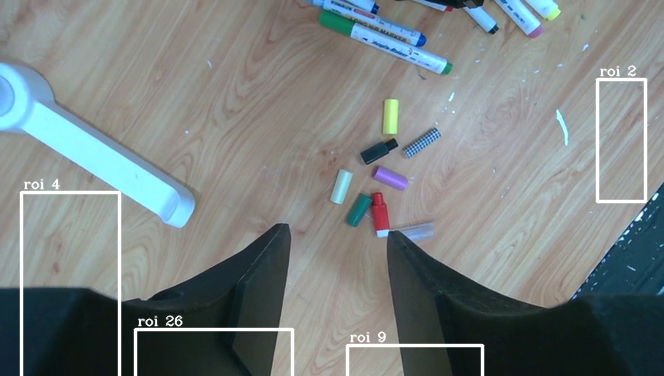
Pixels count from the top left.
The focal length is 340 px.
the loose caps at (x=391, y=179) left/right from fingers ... Right 4.7 cm.
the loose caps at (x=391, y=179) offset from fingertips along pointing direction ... 12.3 cm.
